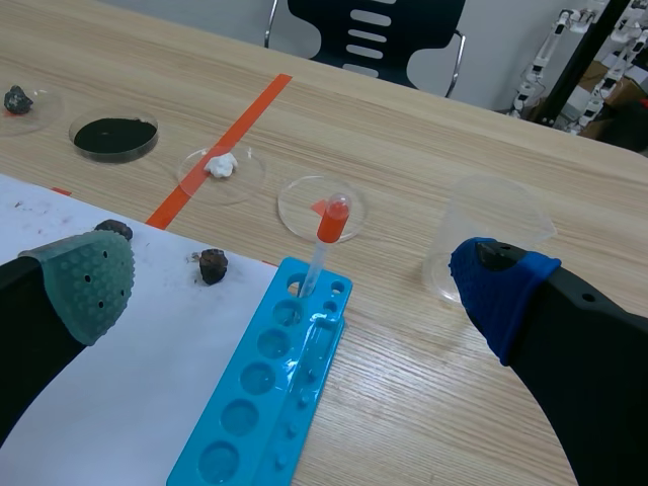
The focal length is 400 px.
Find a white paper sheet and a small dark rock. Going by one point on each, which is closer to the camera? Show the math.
White paper sheet: pixel (113, 420), depth ~ 26.0 cm
Small dark rock: pixel (213, 260), depth ~ 32.6 cm
Depths: 26.0 < 32.6
Answer: white paper sheet
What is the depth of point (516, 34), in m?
1.635
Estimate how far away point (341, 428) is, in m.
0.277
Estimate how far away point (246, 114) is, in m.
0.496
